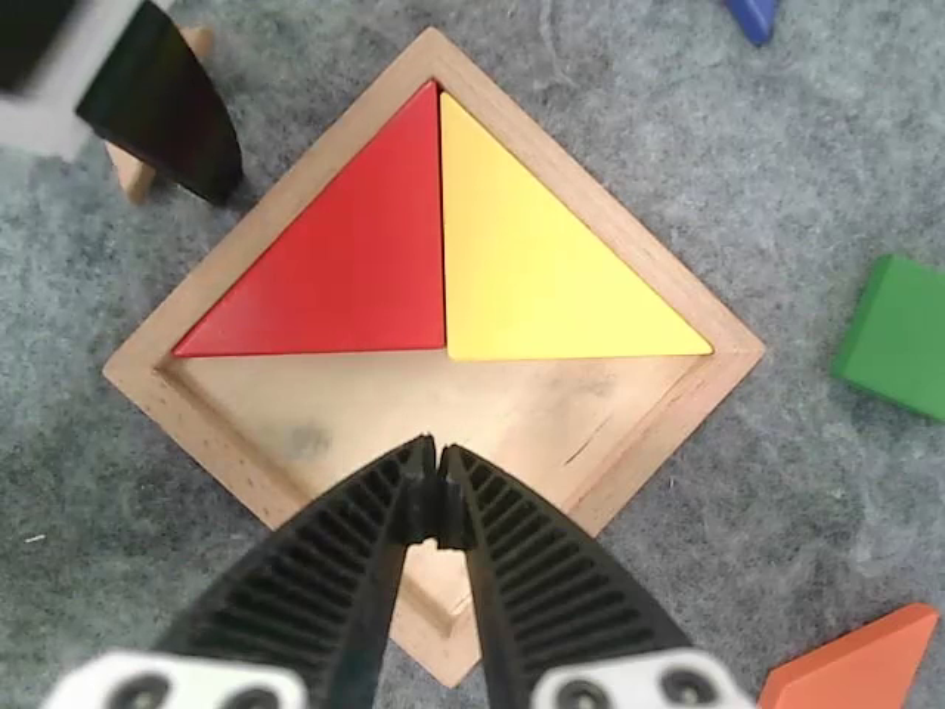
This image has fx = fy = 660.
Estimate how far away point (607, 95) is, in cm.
18.2
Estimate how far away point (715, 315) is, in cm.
17.4
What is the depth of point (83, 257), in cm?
17.6
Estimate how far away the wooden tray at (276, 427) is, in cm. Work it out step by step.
True span ≈ 12.1 cm
Edge pixels: (265, 197), (604, 522)
Span in the image = √((604 − 265)² + (522 − 197)²) = 470 px
Depth = focal length × true span ÷ span in the image = 660 × 12.1 ÷ 470 = 17.0 cm
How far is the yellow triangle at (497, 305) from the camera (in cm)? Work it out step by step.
True span ≈ 4.8 cm
Edge pixels: (450, 355), (579, 220)
Span in the image = √((579 − 450)² + (355 − 220)²) = 187 px
Depth = focal length × true span ÷ span in the image = 660 × 4.8 ÷ 187 = 16.9 cm
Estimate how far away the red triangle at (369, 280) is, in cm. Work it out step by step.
True span ≈ 4.9 cm
Edge pixels: (299, 214), (439, 346)
Span in the image = √((439 − 299)² + (346 − 214)²) = 192 px
Depth = focal length × true span ÷ span in the image = 660 × 4.9 ÷ 192 = 16.8 cm
